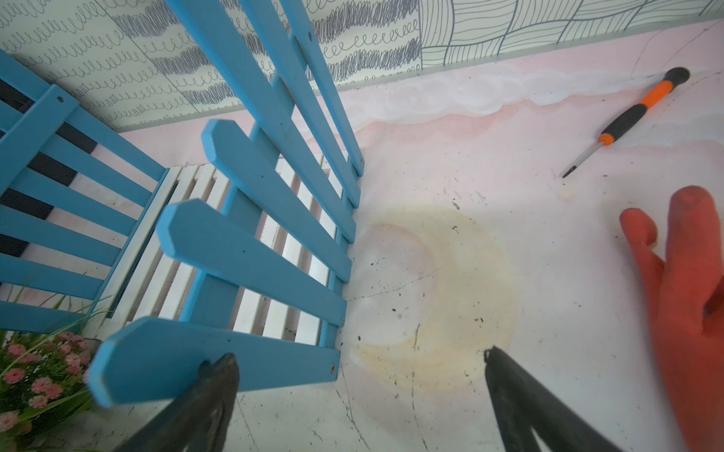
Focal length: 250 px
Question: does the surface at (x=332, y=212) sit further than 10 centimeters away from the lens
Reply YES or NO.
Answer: YES

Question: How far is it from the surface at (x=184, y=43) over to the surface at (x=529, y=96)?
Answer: ~46.1 centimeters

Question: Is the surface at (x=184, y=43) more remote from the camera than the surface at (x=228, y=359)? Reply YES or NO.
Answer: YES

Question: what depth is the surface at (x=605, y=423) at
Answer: ~15.3 centimeters

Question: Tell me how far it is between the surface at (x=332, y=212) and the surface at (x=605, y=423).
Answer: ~21.5 centimeters

